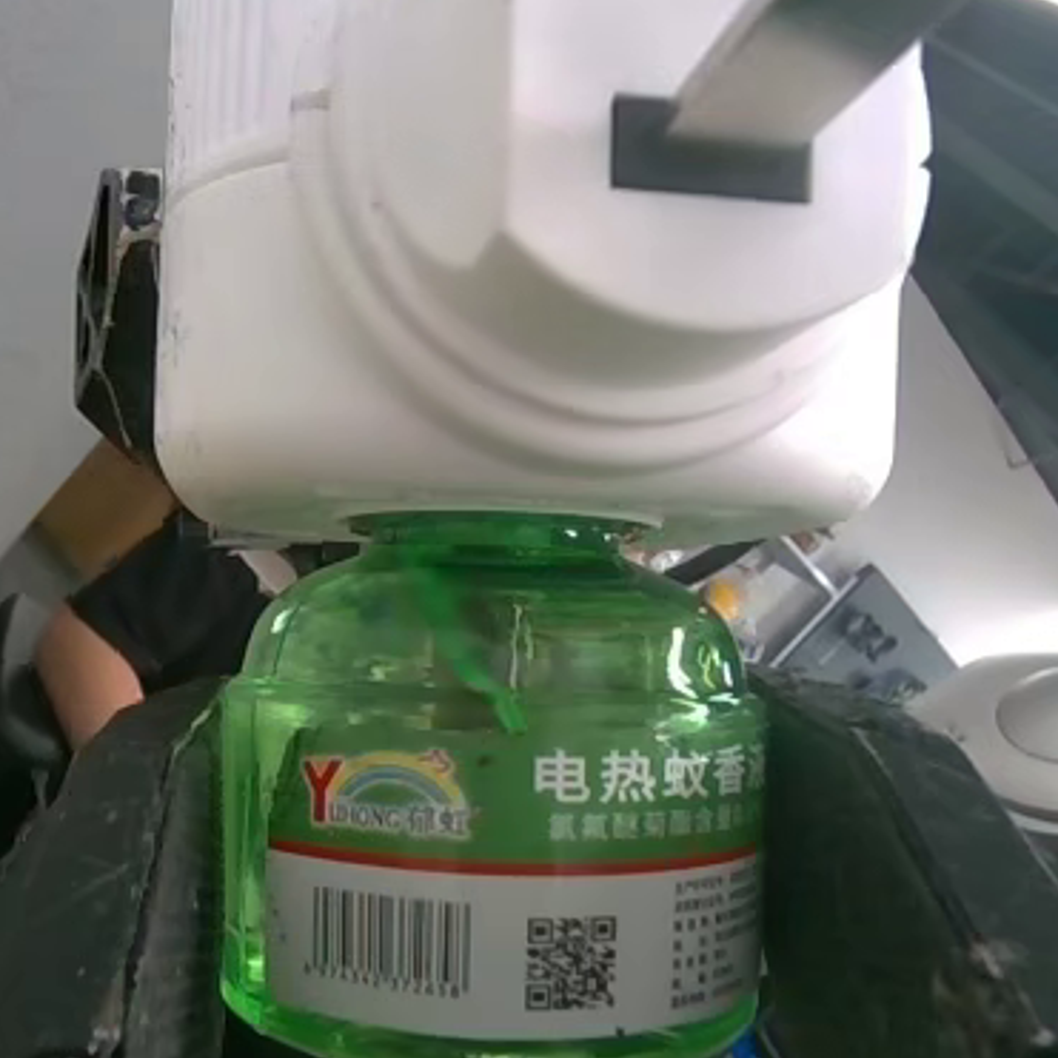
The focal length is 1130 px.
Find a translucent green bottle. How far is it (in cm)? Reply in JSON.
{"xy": [494, 831], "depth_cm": 7.8}
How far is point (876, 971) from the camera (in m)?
0.07
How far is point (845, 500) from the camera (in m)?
0.08
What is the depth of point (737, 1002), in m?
0.08
